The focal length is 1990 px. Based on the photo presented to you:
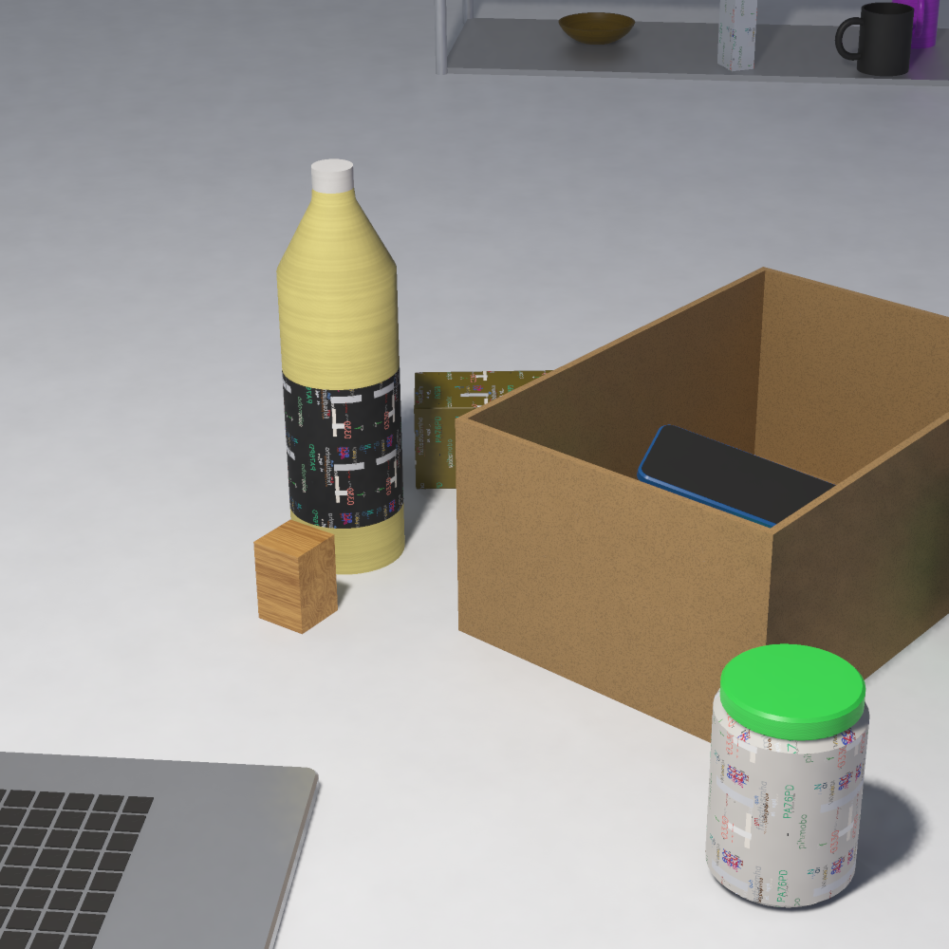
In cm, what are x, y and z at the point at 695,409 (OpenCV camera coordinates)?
(17.7, -5.2, 160.1)

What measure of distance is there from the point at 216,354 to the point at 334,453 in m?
0.46

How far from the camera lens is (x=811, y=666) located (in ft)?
3.79

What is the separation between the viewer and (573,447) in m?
1.49

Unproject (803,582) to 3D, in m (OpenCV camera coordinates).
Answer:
(0.210, 0.069, 1.271)

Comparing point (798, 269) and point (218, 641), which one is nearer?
point (218, 641)

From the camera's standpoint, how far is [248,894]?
1.17m

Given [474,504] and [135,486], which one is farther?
[135,486]

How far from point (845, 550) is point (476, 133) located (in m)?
1.34

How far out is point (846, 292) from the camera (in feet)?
5.17

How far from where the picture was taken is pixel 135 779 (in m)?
1.27

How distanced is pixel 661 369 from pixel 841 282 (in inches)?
22.67

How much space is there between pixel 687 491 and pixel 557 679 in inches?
6.53

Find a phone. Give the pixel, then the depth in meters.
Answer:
(726, 477), 1.446 meters

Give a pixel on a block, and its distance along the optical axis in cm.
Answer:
(296, 576), 142.7 cm

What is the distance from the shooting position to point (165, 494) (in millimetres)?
1647

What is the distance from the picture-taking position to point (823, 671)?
1151mm

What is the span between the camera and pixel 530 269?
82.66 inches
